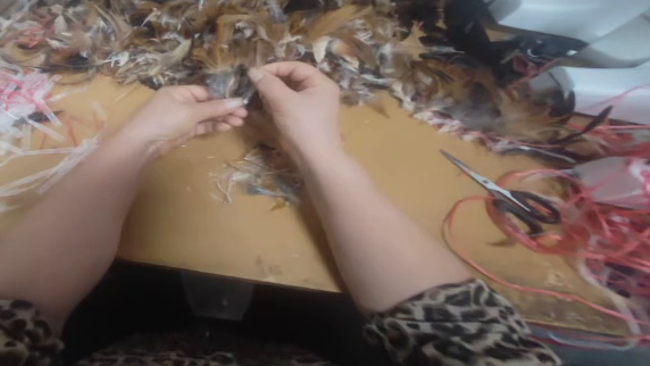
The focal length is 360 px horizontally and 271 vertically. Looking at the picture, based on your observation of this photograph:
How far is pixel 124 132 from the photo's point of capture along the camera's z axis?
265 millimetres

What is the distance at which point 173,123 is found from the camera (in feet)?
0.93

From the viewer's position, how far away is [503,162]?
534 mm

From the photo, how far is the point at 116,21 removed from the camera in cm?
35.1

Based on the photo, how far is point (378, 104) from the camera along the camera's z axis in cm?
49.5

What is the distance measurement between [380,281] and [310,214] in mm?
98

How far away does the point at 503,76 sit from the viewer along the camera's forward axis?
0.58 m

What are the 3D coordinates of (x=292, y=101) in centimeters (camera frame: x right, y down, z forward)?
(-2.4, -9.1, 30.4)

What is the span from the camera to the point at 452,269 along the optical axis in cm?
33.3

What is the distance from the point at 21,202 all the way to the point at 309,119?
0.29 meters

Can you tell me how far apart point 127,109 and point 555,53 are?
66.0 centimetres

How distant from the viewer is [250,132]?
1.351ft

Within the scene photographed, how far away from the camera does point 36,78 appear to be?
1.032ft

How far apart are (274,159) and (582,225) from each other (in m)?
0.34

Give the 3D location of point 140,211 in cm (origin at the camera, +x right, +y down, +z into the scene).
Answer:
(-17.3, 4.0, 32.3)

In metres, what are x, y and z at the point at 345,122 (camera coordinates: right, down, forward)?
(0.025, -0.102, 0.478)
